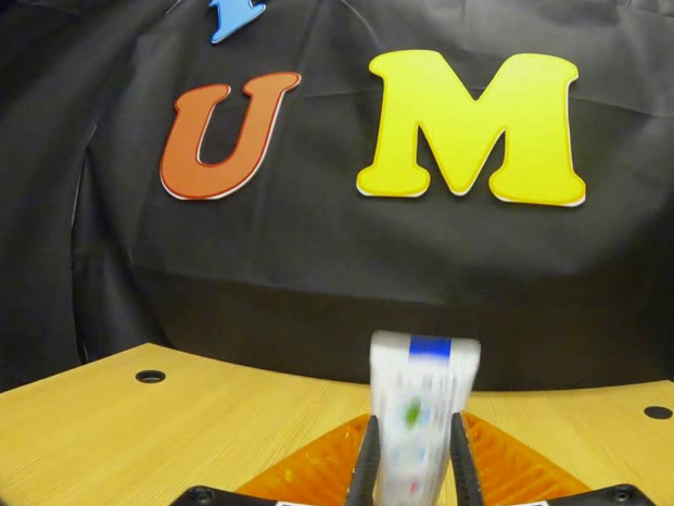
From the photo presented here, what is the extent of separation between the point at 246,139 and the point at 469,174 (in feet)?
1.214

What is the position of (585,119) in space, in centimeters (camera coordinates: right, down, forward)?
(35.6, -24.1, 39.0)

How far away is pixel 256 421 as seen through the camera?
0.362 m

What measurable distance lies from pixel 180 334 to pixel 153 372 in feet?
0.402

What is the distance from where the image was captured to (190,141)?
59.4 centimetres

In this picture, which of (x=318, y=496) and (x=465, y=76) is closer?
(x=318, y=496)

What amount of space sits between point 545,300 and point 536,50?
0.470m

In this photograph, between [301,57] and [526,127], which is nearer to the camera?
[526,127]

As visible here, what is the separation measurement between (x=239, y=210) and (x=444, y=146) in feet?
1.093

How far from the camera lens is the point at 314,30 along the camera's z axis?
21.95 inches

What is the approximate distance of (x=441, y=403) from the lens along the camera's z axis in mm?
112

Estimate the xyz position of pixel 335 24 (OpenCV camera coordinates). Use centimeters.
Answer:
(-3.7, -50.2, 54.3)

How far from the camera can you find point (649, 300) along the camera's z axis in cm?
36.4

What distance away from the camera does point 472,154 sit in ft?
1.463

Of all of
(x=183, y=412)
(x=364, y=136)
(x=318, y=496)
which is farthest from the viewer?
(x=364, y=136)

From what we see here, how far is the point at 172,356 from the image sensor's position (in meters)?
0.558

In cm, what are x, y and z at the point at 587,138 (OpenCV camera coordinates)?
(35.4, -20.5, 38.9)

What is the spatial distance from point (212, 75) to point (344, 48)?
28.5 centimetres

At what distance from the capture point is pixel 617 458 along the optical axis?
0.208 metres

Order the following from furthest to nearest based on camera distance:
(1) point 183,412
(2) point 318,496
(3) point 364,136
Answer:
(3) point 364,136, (1) point 183,412, (2) point 318,496

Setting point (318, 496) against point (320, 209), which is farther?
point (320, 209)

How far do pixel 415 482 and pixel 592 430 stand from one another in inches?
13.76

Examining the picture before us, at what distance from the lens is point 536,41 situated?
41.6 cm
